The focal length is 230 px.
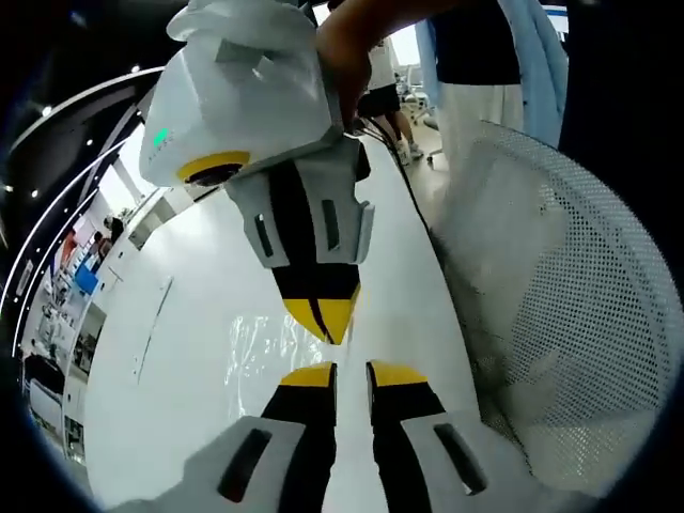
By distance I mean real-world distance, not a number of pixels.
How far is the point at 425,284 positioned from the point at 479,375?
121 millimetres

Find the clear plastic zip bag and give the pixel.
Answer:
(263, 347)

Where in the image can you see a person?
(482, 64)

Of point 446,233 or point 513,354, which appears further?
point 446,233

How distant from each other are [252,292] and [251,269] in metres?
0.05

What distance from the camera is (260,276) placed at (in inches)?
13.59

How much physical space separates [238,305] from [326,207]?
0.28 meters

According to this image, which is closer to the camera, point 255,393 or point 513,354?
point 513,354

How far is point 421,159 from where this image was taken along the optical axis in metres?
2.05

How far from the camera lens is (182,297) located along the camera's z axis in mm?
384

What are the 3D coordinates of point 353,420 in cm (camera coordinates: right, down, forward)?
(0.6, 15.3, 17.0)

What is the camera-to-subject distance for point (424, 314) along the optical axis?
0.22m

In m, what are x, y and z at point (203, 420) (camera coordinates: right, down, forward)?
(-0.191, 0.218, 0.193)

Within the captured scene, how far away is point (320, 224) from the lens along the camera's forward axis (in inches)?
4.55

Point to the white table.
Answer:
(171,407)

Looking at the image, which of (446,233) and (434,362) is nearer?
(434,362)

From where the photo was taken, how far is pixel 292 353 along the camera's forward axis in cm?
23.8

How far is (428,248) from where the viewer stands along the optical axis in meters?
0.28

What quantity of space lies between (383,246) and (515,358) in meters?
0.22

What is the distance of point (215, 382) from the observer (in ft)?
0.76
